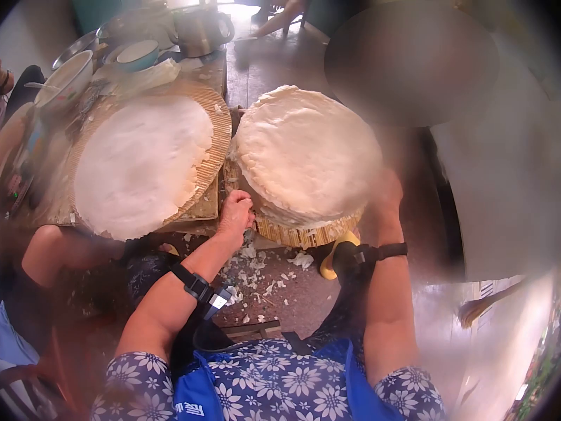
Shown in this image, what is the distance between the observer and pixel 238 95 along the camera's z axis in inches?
40.72

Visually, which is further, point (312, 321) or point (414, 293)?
point (414, 293)

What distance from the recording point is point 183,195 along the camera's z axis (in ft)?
1.169

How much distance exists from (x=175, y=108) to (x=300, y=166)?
1.056ft

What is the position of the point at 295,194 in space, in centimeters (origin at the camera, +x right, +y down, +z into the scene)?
(3.2, -3.5, 45.5)

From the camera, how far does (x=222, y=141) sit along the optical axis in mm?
402

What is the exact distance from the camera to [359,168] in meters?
0.503

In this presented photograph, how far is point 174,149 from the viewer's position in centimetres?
37.5

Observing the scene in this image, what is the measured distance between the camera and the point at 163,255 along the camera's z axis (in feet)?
2.388

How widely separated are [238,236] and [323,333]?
281 mm

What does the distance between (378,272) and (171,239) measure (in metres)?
0.723

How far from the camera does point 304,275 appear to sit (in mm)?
826

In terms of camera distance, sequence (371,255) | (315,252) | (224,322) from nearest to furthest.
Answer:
(371,255)
(224,322)
(315,252)

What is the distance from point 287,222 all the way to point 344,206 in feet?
0.497

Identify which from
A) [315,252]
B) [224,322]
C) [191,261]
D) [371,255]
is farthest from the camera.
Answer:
[315,252]

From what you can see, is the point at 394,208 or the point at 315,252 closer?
the point at 394,208

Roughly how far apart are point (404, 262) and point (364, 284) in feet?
0.322

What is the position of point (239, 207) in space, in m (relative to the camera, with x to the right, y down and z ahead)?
(-0.076, -0.006, 0.399)

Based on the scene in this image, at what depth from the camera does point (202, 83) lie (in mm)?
449

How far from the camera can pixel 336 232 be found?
1.964 ft

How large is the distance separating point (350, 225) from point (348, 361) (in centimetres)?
43.6

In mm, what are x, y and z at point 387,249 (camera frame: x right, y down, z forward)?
(200, 73, 363)
